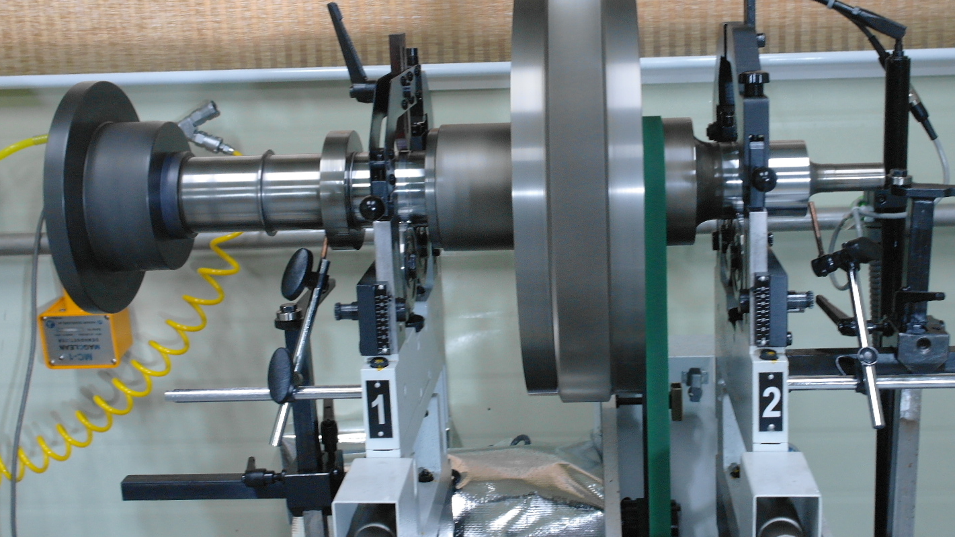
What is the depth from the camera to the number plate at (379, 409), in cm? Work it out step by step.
Edges: (377, 379), (381, 438)
True span across the view ≈ 4.6 cm
Span in pixels = √((381 - 377)² + (438 - 379)²) = 59 px
Focal length ≈ 1180 px
Depth = focal length · true span / span in pixels = 1180 · 4.6 / 59 = 92.0 cm
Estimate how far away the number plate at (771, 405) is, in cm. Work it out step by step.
Edges: (771, 372), (771, 431)
True span across the view ≈ 4.5 cm
Span in pixels = 431 - 372 = 59 px
Depth = focal length · true span / span in pixels = 1180 · 4.5 / 59 = 90.0 cm
